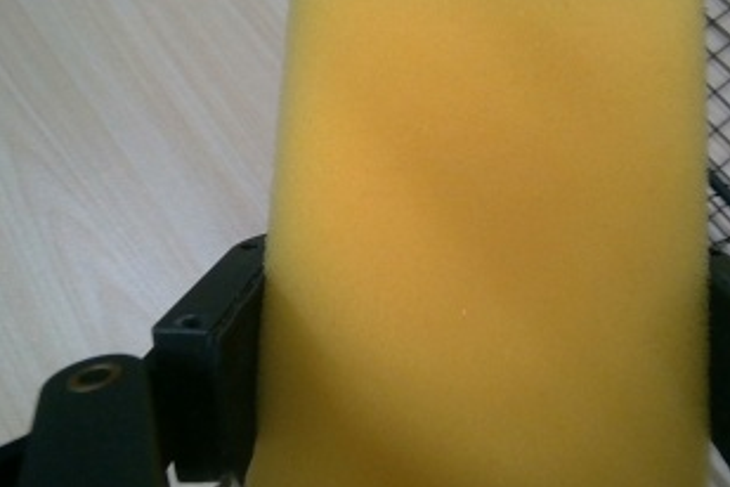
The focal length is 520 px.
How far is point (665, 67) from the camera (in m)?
0.075
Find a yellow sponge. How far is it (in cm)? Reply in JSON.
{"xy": [487, 235], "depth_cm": 7.5}
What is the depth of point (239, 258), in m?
0.084
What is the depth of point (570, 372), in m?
0.073
